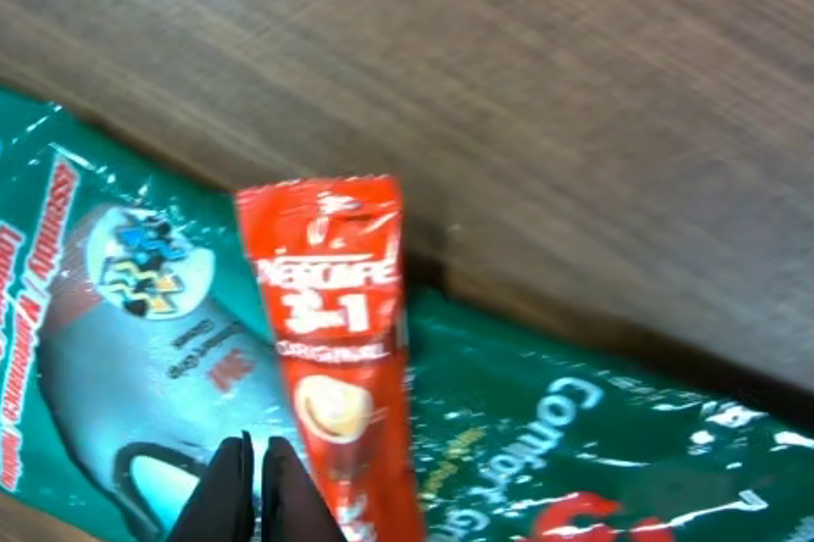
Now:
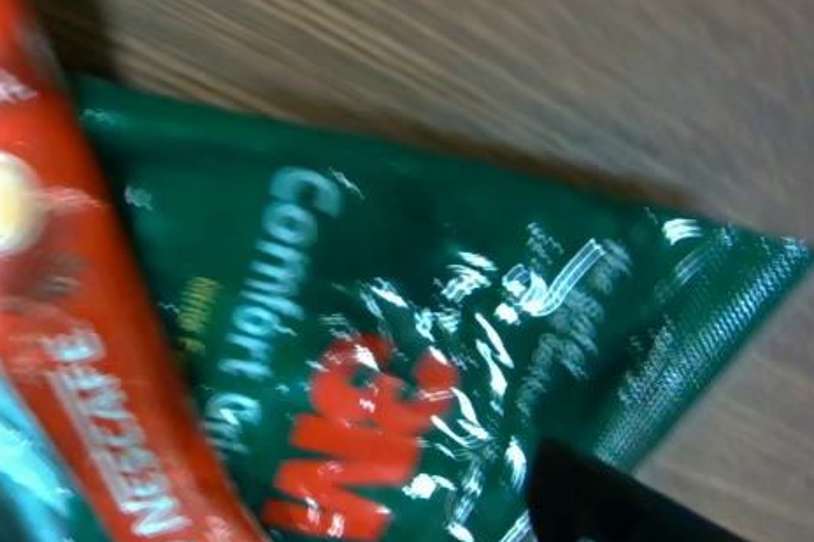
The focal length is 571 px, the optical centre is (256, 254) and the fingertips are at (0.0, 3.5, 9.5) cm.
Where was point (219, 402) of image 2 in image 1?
[454, 513]
